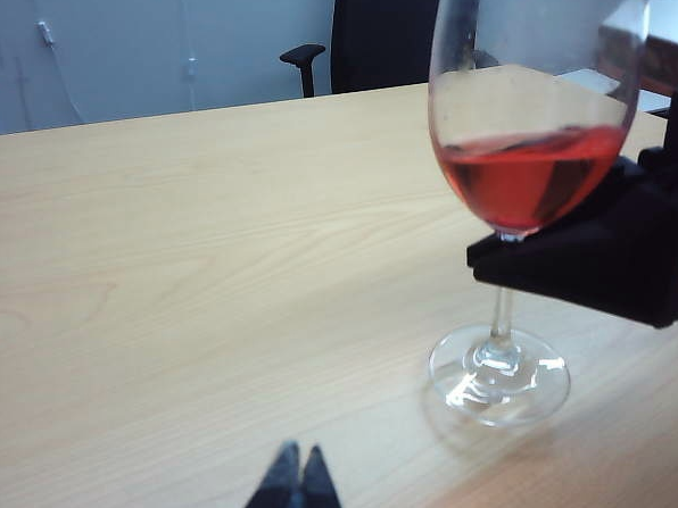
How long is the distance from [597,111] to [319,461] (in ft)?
0.646

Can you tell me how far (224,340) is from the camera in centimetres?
32.8

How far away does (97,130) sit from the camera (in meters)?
0.648

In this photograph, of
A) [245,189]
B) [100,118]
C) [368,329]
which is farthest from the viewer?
[100,118]

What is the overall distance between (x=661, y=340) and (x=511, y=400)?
0.411 feet

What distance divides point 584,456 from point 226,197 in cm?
36.8

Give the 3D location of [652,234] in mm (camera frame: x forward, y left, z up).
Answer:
(211, -129, 8)

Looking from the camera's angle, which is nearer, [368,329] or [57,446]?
[57,446]

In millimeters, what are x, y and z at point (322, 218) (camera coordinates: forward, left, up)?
(465, 15, 32)

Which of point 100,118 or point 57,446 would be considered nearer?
point 57,446

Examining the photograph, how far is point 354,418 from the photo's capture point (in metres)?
0.277

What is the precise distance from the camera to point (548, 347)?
0.326m

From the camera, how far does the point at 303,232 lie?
1.458 feet

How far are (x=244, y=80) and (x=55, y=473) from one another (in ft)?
6.274

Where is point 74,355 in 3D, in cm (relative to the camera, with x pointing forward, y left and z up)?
(31.5, 15.8, -6.1)

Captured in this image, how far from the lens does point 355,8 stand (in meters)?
1.797

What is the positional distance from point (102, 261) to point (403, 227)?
24.4 centimetres

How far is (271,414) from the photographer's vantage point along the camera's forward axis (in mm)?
278

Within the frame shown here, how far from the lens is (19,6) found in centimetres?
153.6

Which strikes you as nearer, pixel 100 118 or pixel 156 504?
pixel 156 504

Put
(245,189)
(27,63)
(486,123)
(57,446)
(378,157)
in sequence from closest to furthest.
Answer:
(486,123), (57,446), (245,189), (378,157), (27,63)

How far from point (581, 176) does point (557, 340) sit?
6.67 inches

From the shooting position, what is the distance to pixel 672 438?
0.267 meters
